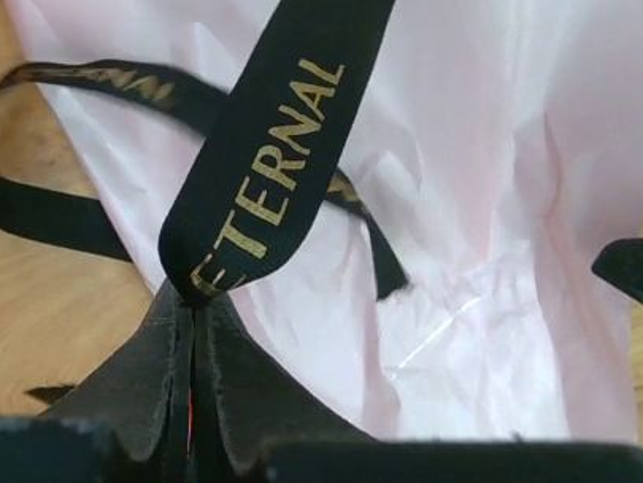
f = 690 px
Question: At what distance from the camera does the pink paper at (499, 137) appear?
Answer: About 27 cm

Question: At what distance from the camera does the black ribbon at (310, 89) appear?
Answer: About 16 cm

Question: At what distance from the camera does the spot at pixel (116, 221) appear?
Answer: About 27 cm

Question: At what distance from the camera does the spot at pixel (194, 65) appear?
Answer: About 24 cm

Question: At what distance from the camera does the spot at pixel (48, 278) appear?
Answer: About 31 cm

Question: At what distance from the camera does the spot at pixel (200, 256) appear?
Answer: About 14 cm

